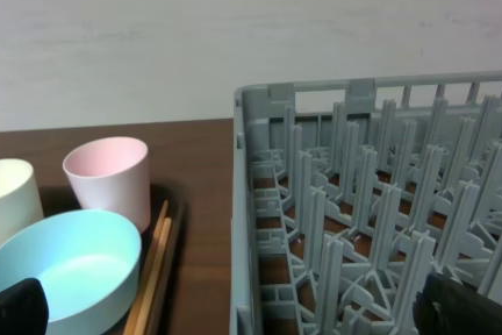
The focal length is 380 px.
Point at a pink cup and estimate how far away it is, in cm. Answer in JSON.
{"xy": [108, 177], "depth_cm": 31.8}
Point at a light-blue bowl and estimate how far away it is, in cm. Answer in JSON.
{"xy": [74, 250], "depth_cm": 33.5}
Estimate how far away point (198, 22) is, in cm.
55.4
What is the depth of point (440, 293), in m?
0.082
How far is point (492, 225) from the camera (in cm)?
32.8
